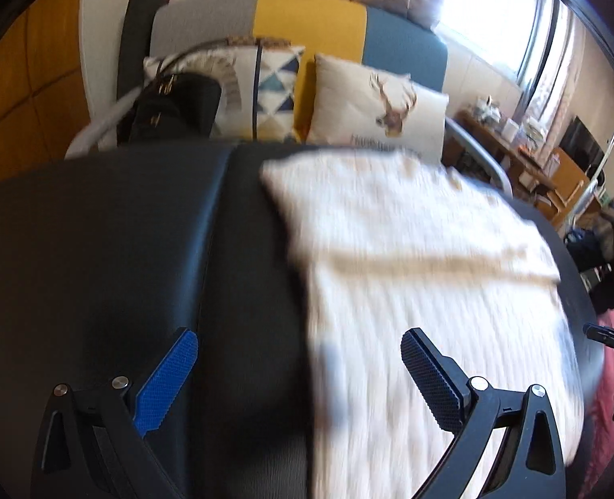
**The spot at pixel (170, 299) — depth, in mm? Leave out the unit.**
165

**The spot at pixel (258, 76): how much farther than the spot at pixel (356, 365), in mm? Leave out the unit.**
410

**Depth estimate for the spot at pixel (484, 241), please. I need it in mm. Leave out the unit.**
255

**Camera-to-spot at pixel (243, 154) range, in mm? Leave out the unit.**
308

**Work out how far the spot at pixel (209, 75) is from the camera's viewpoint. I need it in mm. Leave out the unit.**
535

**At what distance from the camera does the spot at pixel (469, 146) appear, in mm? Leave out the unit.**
663

